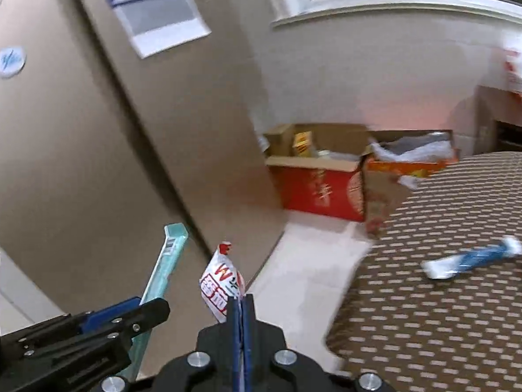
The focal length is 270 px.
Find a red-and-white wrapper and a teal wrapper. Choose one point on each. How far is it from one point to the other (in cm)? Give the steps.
Red-and-white wrapper: at (220, 287), depth ~ 13.1 cm
Teal wrapper: at (167, 262), depth ~ 21.4 cm
Difference in the image plane ~ 4.8 cm
Depth difference = 21.4 - 13.1 = 8.3 cm
Total distance = sqrt(difference in the image plane**2 + depth difference**2) = sqrt(4.8**2 + 8.3**2) = 9.6 cm
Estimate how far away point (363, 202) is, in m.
1.10
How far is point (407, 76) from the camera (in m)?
0.78
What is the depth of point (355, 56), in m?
0.86
